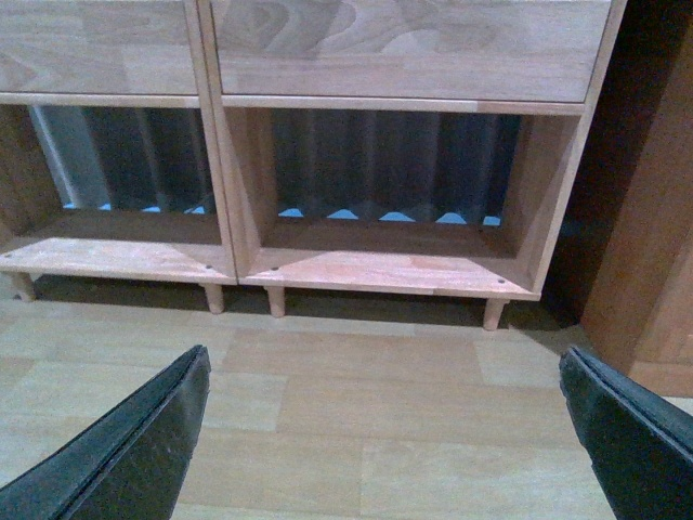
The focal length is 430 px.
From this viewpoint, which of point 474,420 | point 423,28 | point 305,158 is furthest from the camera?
point 305,158

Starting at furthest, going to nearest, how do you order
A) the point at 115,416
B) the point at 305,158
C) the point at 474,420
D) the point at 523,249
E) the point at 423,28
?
the point at 305,158
the point at 523,249
the point at 474,420
the point at 423,28
the point at 115,416

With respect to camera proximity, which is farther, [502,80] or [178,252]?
[178,252]

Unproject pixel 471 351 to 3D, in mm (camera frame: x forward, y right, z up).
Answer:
(869, 252, -174)

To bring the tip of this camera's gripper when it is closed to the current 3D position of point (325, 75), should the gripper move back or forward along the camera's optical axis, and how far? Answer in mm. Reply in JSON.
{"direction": "forward", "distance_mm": 550}

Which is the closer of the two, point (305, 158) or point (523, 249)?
point (523, 249)

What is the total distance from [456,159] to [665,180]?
480 millimetres

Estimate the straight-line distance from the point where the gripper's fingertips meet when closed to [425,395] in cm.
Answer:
73.1

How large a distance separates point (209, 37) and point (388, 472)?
71.2 centimetres

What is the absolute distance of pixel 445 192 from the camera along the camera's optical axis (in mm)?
1112

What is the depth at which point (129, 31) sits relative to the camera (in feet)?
2.119

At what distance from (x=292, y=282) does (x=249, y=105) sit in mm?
369

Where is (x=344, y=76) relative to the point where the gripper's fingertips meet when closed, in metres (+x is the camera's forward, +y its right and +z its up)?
(0.547, -0.011, 0.307)

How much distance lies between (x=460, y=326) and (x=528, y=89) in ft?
1.608

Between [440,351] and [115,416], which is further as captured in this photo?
[440,351]

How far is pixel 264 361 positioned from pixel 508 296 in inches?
19.95

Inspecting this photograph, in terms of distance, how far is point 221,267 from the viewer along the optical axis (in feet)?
3.089

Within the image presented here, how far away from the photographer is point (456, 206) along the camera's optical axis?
112.8 cm

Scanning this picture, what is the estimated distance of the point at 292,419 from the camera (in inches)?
29.30

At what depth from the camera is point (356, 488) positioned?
0.642 m

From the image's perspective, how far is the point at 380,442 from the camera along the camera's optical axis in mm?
706

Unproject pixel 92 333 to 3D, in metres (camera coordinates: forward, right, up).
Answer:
(0.921, -0.547, -0.146)

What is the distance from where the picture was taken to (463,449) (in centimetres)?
69.5

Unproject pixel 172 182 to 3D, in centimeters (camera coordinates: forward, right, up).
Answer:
(116.7, -47.3, 22.5)

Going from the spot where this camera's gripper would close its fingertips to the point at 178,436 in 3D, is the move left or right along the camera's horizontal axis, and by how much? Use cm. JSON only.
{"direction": "left", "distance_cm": 4.1}

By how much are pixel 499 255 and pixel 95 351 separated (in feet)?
2.917

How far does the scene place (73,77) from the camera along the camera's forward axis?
0.691m
